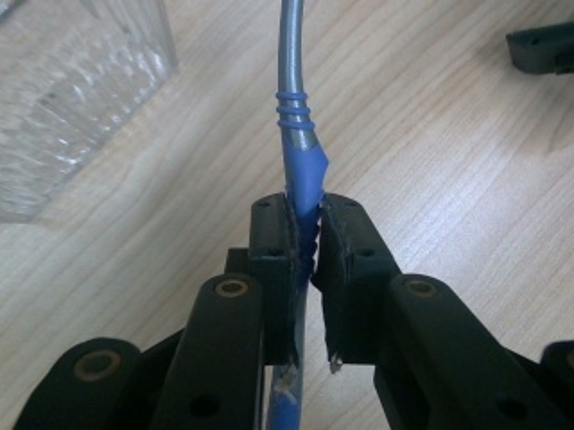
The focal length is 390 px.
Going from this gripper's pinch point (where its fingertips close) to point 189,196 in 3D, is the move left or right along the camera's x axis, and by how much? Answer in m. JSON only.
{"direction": "left", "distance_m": 0.046}

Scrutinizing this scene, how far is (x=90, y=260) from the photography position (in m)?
0.159

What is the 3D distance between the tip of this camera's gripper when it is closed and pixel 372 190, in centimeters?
7.1

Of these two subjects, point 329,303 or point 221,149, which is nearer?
point 329,303

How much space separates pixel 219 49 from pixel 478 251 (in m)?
0.146

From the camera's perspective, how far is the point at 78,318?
6.19 inches

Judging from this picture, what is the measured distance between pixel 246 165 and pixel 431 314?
117 millimetres

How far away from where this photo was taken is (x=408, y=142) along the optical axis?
6.99 inches

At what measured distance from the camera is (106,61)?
12.1cm

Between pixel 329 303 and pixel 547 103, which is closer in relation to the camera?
pixel 329 303

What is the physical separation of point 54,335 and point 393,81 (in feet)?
0.603

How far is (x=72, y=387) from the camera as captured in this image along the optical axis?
0.051 meters

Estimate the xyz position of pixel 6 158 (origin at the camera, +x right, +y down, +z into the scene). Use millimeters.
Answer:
(-86, -17, 114)

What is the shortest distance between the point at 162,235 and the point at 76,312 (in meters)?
0.048

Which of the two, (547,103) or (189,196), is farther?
(547,103)

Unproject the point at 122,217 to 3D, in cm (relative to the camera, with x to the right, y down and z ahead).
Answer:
(-7.0, 0.1, 16.2)

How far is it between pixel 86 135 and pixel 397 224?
0.436ft

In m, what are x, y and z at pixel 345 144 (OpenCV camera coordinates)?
(0.026, -0.031, 0.174)

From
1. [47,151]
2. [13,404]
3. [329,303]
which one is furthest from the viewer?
[13,404]

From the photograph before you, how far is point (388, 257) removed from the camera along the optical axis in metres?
0.080

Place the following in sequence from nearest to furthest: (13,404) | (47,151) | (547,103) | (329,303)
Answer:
(329,303) → (47,151) → (13,404) → (547,103)

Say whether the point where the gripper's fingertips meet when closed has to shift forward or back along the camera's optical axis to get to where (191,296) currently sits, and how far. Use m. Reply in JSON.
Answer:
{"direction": "forward", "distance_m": 0.049}

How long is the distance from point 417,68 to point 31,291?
0.639 feet

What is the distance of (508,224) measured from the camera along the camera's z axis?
179mm

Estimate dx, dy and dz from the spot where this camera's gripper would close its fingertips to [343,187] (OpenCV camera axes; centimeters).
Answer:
(2.1, -2.0, 5.9)

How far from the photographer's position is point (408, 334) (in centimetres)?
6.5

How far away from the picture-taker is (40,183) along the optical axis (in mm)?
142
